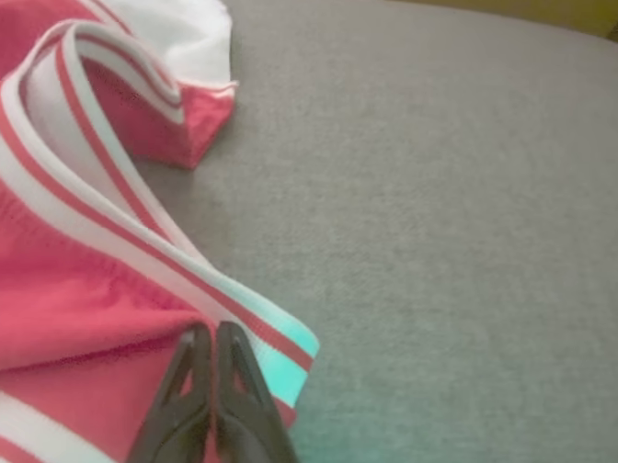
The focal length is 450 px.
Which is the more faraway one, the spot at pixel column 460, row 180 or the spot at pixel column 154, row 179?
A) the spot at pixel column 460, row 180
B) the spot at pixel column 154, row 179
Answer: A) the spot at pixel column 460, row 180
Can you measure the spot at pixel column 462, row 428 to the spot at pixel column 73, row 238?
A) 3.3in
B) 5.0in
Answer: B) 5.0in
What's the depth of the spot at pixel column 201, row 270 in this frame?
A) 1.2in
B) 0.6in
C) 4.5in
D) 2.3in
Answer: C) 4.5in
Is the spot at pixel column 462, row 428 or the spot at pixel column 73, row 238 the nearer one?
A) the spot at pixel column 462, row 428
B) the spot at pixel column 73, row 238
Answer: B) the spot at pixel column 73, row 238
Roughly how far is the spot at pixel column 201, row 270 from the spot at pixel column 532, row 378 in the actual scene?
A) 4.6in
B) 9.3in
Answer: A) 4.6in
